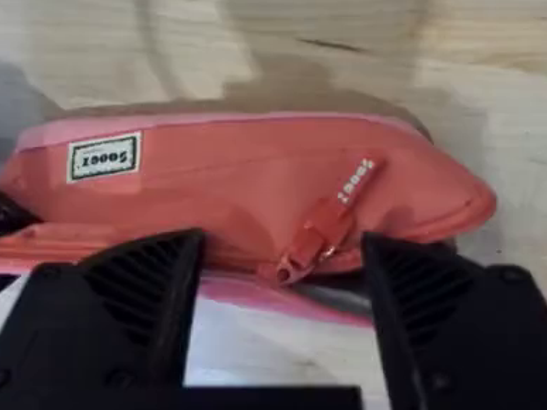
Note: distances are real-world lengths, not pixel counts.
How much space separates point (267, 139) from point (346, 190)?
1.74 inches

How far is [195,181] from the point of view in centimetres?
22.6

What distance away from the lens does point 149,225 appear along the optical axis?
0.224m

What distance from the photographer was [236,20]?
0.246 metres

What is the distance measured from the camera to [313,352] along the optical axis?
0.346m

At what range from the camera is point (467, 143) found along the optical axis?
0.269 metres

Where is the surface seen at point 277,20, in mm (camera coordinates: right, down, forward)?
(2, -88, 245)

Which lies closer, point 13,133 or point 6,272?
point 6,272

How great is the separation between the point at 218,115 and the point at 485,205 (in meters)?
0.127

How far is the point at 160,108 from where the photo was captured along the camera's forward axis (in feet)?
0.885

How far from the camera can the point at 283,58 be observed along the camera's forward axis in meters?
0.254

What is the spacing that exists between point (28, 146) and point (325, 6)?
159mm

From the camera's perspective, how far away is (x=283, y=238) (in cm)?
20.5

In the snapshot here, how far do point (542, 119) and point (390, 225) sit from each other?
11.2 cm

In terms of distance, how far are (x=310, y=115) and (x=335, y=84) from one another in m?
0.030

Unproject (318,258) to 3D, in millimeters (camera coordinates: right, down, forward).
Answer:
(17, 20, 200)

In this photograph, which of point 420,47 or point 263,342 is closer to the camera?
point 420,47

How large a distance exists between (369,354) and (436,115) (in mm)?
167

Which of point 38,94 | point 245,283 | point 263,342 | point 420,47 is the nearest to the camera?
point 245,283

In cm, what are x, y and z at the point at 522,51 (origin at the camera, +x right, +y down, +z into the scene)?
(11.9, -7.3, 24.5)

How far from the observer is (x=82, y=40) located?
255 millimetres

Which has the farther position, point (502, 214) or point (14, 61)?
point (502, 214)

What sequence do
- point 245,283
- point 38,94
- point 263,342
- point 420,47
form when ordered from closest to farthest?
point 245,283 < point 420,47 < point 38,94 < point 263,342
